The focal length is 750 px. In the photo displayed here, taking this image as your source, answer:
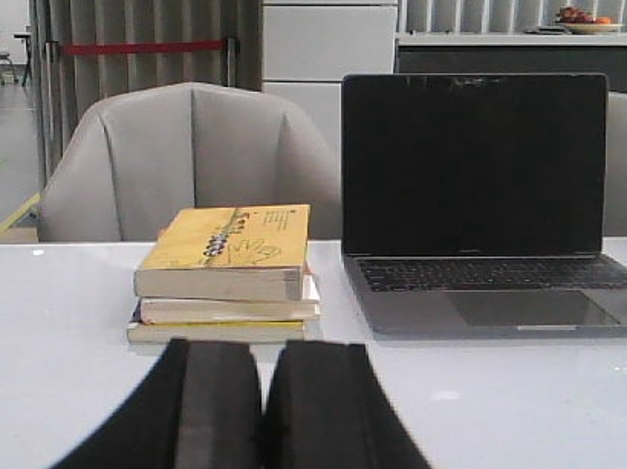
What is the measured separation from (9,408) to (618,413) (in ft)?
1.436

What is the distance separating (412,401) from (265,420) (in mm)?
473

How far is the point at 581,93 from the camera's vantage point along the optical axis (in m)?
0.865

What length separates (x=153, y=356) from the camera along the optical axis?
2.049ft

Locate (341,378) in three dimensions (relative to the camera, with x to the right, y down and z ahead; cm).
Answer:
(0.4, 2.0, 10.7)

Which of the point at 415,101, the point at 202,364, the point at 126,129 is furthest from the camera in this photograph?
the point at 126,129

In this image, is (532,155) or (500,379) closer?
(500,379)

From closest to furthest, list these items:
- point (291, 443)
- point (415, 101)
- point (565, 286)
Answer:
point (291, 443) → point (565, 286) → point (415, 101)

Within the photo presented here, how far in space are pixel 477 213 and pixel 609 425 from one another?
36.7cm

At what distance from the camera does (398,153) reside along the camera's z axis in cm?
84.9

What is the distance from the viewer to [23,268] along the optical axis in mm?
828

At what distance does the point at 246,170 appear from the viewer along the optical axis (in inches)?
47.57

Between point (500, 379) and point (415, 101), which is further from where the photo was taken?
point (415, 101)

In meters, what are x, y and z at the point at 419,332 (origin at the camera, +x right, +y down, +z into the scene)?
(0.093, 0.086, 0.668)

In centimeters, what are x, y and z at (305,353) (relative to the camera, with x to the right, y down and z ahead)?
(-0.1, 1.8, 11.2)

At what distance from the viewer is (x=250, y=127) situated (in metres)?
1.205

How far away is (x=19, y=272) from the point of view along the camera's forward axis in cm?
81.1

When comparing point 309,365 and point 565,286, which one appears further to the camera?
point 565,286

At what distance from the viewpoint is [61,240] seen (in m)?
1.055

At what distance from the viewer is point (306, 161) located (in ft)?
3.870

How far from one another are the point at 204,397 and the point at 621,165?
1.164 metres

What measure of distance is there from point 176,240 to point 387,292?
0.704 feet

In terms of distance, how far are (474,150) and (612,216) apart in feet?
1.378
